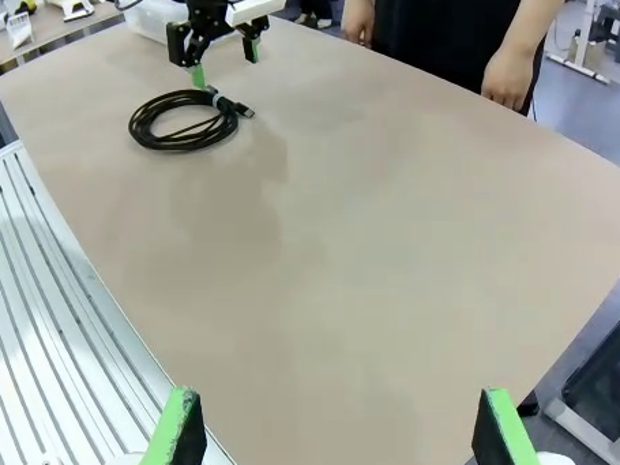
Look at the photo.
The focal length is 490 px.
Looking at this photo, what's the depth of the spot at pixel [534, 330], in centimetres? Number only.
40.1
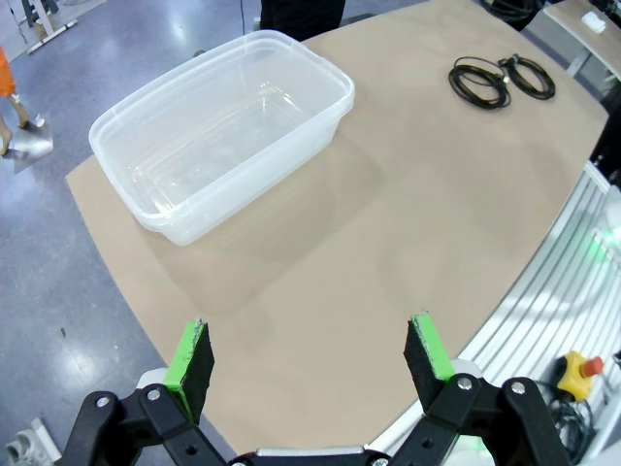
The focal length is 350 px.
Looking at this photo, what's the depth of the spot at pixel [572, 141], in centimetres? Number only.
62.6
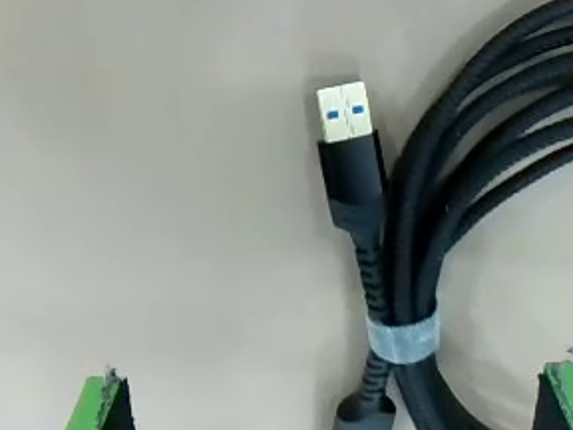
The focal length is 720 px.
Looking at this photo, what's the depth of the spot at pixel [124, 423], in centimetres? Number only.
13.4
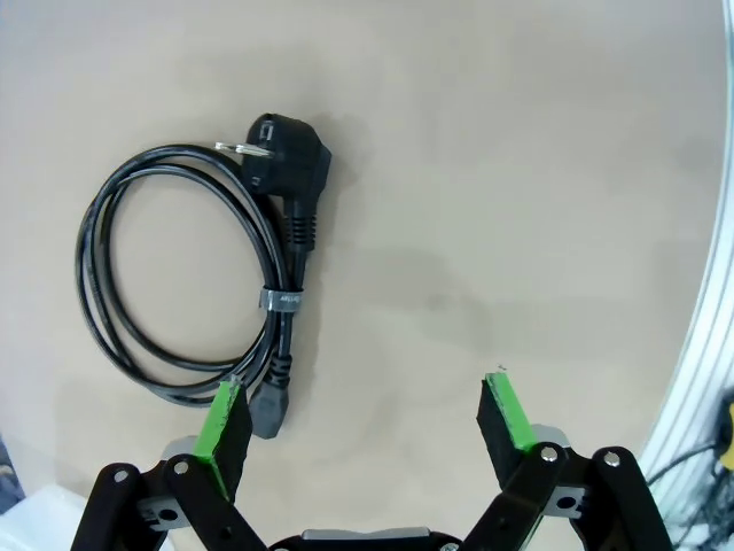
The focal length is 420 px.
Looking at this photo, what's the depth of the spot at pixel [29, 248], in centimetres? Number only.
24.3
